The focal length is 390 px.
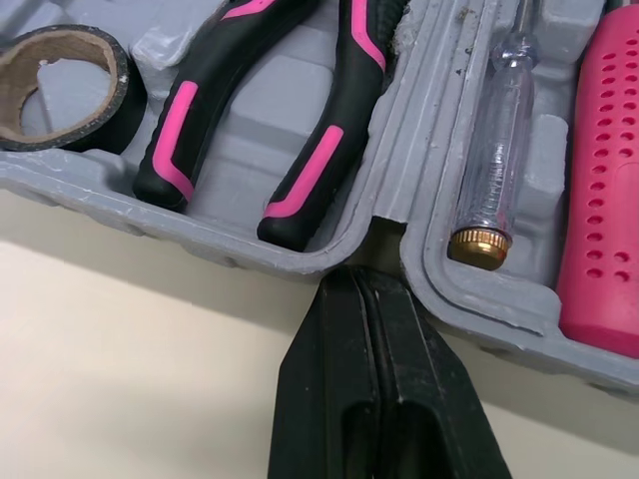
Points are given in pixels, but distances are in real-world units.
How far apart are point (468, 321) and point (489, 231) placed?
0.93 inches

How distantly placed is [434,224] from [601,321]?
0.127ft

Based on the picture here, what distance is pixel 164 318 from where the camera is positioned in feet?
0.313

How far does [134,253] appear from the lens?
0.327 feet

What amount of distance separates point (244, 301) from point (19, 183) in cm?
5.7

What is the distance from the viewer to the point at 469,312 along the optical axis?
7.7cm

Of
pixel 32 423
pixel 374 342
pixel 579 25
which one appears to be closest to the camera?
pixel 374 342

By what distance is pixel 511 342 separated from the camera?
7.5 centimetres

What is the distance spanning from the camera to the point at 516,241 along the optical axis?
0.098 meters

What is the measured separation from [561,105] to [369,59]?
58mm

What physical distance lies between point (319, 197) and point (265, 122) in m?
0.031

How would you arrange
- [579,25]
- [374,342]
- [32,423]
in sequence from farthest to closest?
[579,25] → [32,423] → [374,342]

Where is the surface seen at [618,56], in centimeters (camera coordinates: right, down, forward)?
(8.1, -5.0, 10.5)

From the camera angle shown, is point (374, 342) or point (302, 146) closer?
point (374, 342)

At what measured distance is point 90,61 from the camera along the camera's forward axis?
112 mm

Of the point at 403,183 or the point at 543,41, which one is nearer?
the point at 403,183

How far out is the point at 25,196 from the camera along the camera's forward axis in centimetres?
10.2

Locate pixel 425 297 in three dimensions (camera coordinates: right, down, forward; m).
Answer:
(0.020, 0.011, 0.076)

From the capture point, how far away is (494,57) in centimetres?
10.7

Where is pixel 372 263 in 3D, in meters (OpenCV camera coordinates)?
(0.013, 0.006, 0.096)

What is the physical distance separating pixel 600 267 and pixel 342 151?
0.062m

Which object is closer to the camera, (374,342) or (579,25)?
(374,342)

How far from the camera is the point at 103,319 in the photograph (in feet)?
0.312
